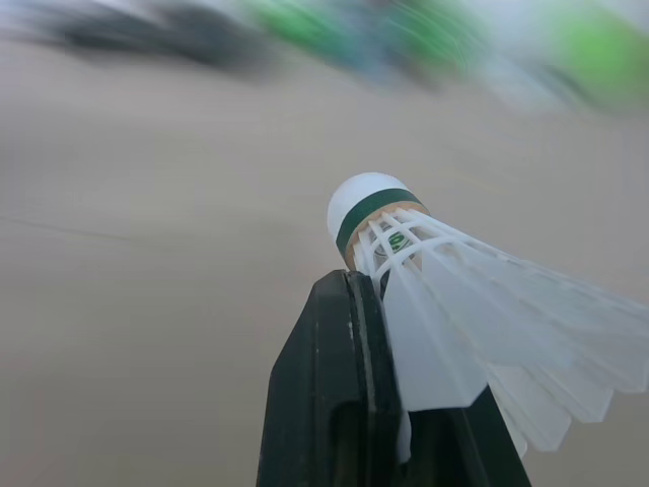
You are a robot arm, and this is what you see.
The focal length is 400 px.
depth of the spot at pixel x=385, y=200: 10.3cm
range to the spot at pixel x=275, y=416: 5.9cm
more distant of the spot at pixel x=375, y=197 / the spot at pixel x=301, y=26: the spot at pixel x=301, y=26
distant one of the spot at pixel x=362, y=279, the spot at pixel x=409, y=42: the spot at pixel x=409, y=42
